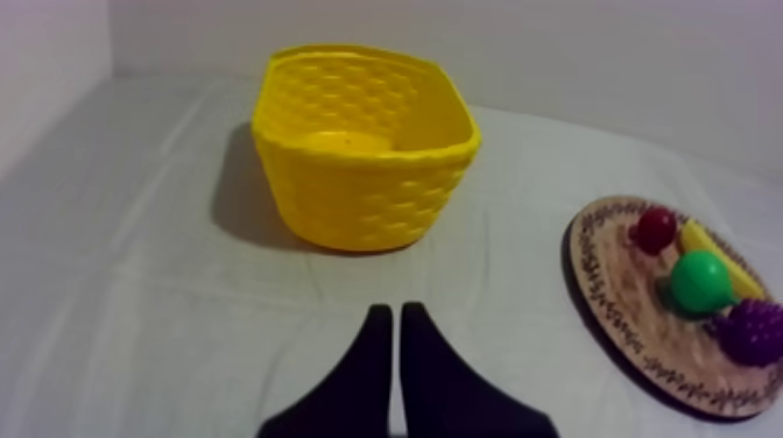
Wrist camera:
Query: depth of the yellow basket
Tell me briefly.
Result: 55.2 cm, roughly.
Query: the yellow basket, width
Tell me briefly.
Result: Approximately 17.0 cm.
